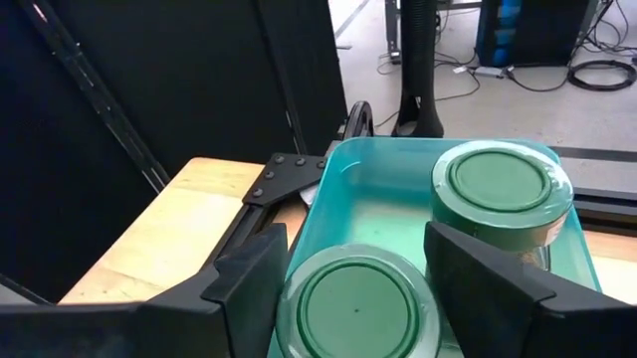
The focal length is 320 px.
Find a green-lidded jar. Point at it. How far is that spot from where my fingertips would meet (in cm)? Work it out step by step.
Where the fingertips would meet: pixel (350, 238), depth ≈ 11.0 cm
Green-lidded jar: pixel (356, 311), depth ≈ 8.1 cm
Forward = object depth - fingertip depth = 8.1 - 11.0 = -2.9 cm
Right of the fingertips ≈ -0.1 cm
Down from the fingertips ≈ 1.4 cm
Distance = √(forward² + right² + down²) = √((-2.9)² + (-0.1)² + 1.4²) = 3.2 cm
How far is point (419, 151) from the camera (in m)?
0.200
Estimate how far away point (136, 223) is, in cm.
29.1
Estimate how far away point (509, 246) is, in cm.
10.3
